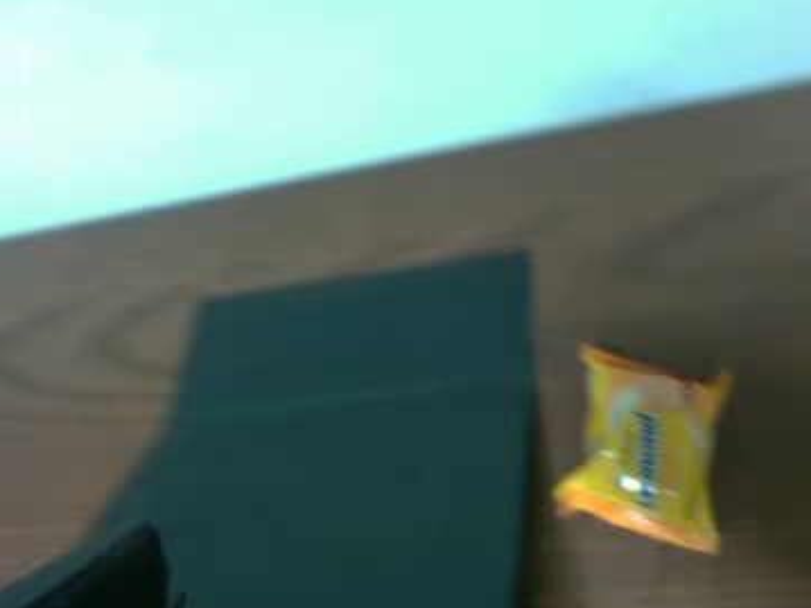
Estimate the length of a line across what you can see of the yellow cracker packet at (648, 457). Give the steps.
True size ≈ 6.5 cm
Edge pixels: (634, 529), (665, 371)
Size in pixels = √((665 − 634)² + (529 − 371)²) = 161 px
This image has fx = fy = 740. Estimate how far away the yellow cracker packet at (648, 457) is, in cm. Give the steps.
Depth = focal length × true size / size in pixels = 740 × 6.5 / 161 = 29.9 cm
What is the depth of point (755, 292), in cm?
34.5
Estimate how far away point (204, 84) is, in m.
0.434
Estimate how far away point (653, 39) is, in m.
0.400
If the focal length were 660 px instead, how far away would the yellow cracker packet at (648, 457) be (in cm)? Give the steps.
Depth = focal length × true size / size in pixels = 660 × 6.5 / 161 = 26.6 cm
